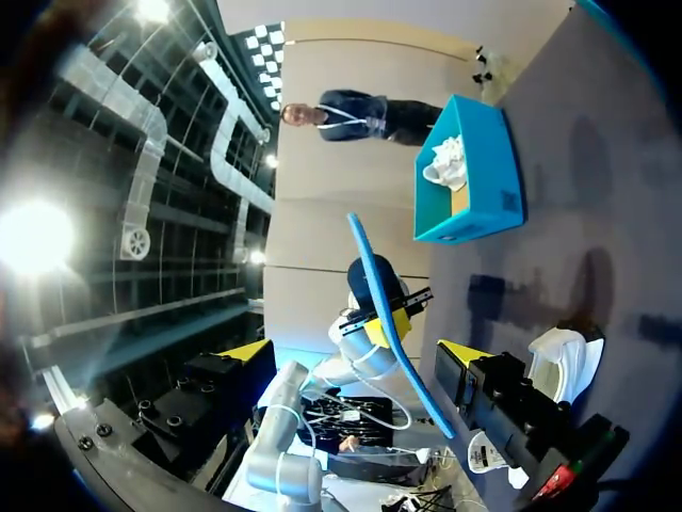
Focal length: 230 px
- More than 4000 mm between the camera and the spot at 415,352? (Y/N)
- N.
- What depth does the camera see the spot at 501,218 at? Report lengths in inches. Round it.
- Approx. 14 in.
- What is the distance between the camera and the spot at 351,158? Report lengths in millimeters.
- Approx. 1843 mm.
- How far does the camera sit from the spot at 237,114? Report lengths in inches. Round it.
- Approx. 146 in.
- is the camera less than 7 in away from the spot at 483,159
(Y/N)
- N.
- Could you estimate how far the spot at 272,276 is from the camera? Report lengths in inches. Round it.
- Approx. 76 in.
